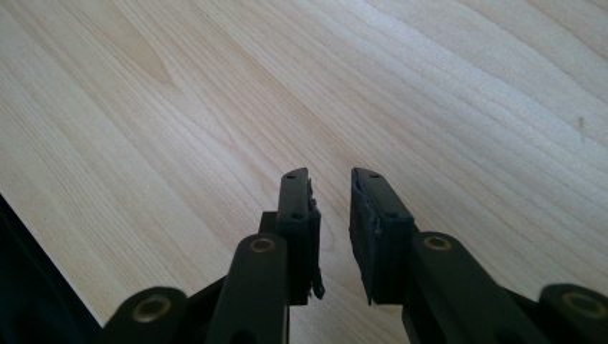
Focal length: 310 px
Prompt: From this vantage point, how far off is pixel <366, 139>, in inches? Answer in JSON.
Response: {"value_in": 5.4}

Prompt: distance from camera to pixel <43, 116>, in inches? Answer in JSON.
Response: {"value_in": 7.1}

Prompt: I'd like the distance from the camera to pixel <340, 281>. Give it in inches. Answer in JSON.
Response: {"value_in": 5.3}

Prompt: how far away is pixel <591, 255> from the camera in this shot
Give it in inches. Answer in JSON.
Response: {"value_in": 4.6}

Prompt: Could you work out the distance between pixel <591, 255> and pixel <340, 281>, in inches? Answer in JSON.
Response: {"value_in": 3.7}

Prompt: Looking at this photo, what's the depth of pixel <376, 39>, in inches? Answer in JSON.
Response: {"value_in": 5.5}

